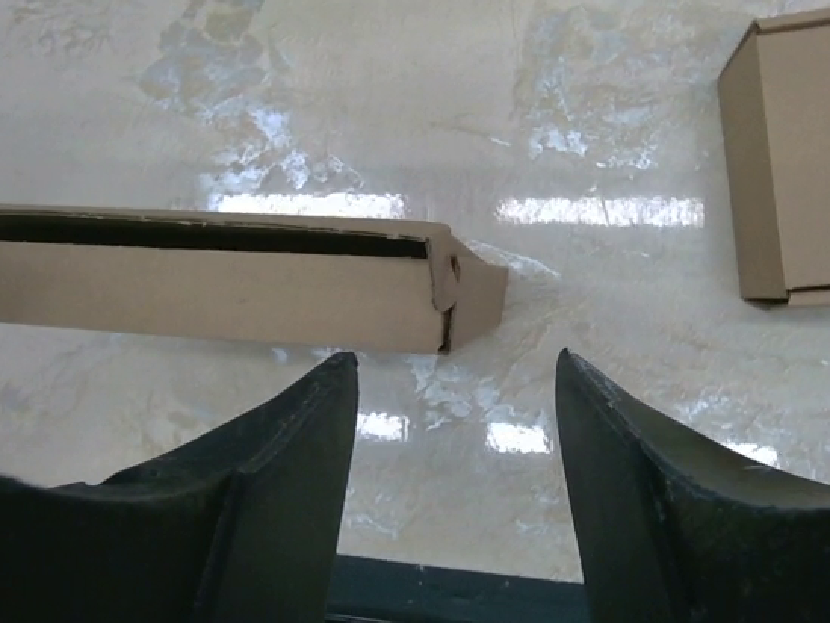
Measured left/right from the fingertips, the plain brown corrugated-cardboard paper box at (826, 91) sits 6 inches to the right.
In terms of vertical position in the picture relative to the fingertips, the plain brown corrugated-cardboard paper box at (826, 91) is further up.
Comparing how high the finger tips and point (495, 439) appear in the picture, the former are higher.
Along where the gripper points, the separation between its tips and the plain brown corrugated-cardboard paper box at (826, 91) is 5 inches.
